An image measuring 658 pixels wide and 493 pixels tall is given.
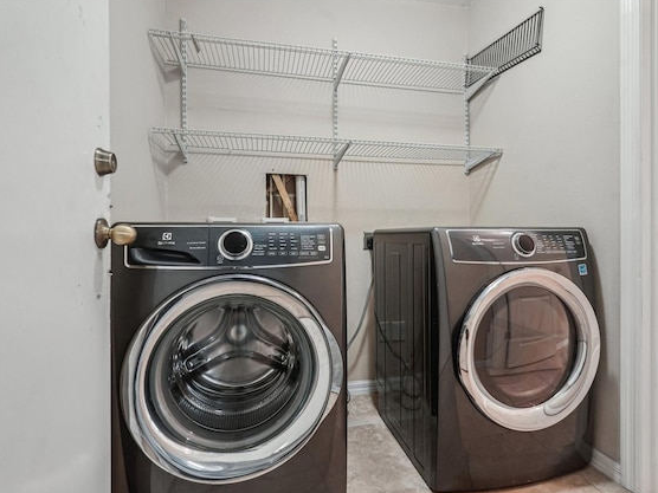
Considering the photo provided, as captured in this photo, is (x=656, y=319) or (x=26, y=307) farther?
(x=656, y=319)

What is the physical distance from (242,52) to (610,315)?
2124 millimetres

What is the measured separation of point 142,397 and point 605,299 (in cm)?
162

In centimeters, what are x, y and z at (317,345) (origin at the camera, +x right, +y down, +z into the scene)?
(-3, 29, 101)

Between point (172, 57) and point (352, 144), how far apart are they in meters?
1.06

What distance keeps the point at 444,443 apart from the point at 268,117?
1781 mm

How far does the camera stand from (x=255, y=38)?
1.93 m

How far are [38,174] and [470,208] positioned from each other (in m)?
2.18

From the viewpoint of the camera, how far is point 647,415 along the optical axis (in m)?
1.19

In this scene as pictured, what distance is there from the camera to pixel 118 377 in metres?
0.93

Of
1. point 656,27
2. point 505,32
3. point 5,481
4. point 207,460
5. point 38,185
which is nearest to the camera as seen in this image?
point 5,481

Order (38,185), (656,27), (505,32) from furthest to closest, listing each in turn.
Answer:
(505,32) → (656,27) → (38,185)

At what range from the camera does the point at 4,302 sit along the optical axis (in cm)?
42

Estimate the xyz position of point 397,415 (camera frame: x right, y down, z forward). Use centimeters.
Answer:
(31, 77, 156)

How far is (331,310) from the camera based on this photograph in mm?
1048

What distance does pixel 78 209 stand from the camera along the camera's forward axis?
1.99 ft

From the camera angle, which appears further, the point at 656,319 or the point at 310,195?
the point at 310,195

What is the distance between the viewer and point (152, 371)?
0.97 meters

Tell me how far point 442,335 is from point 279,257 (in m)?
0.61

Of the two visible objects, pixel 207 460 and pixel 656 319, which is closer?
pixel 207 460

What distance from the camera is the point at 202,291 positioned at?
960 millimetres

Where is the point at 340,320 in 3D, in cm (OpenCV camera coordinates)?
(3, 23, 105)

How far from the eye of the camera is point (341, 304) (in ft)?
3.48
